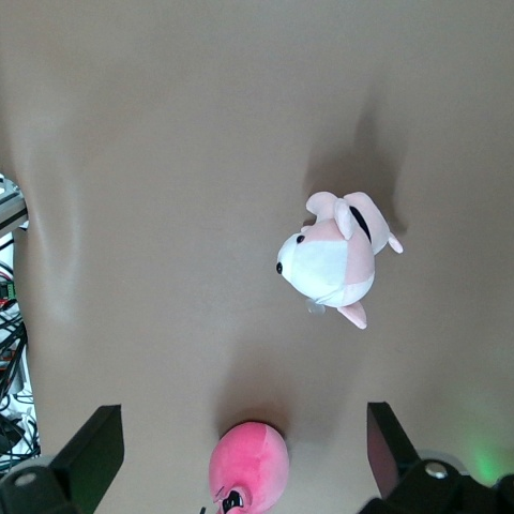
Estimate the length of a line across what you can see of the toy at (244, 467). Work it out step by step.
Actual size: about 14.8 cm
Opposite edges: (209, 467), (288, 467)
Apparent size = 288 - 209 = 79 px
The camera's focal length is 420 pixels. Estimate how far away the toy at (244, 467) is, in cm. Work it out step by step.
Depth = focal length * actual size / apparent size = 420 * 14.8 / 79 = 78.7 cm
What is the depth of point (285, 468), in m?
0.781
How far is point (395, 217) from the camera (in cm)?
59.0
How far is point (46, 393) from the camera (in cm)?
84.8
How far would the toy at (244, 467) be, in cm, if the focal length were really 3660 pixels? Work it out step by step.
Depth = focal length * actual size / apparent size = 3660 * 14.8 / 79 = 685.7 cm
